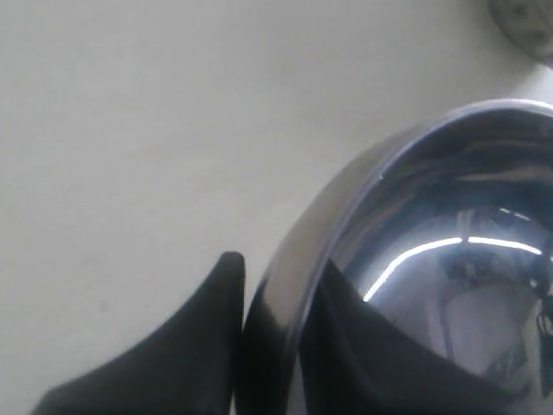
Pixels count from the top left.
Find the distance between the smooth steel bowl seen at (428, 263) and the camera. About 15.5 centimeters.
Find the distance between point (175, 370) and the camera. About 6.6 centimeters.
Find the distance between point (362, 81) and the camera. About 24.4 centimeters.
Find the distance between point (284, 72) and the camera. About 23.1 centimeters.
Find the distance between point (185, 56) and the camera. About 21.7 centimeters.
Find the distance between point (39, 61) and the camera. About 19.8 centimeters.
